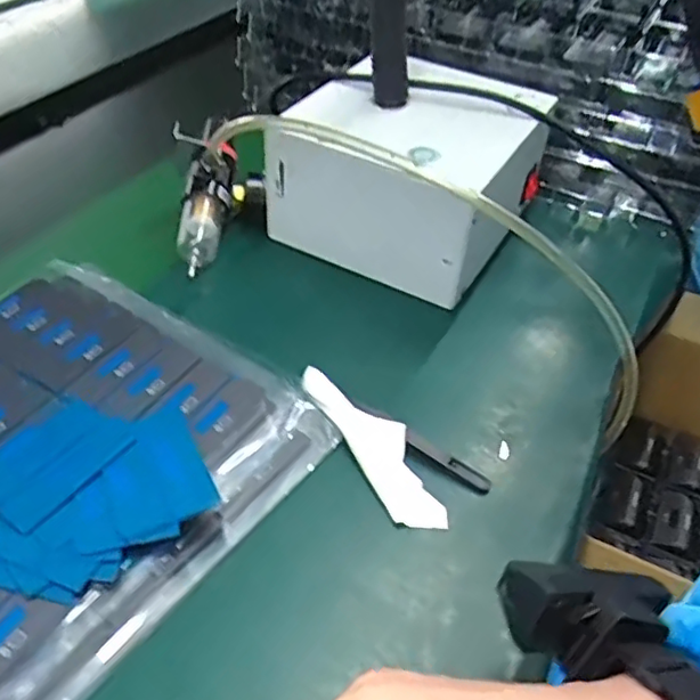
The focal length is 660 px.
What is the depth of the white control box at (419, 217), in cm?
54.9
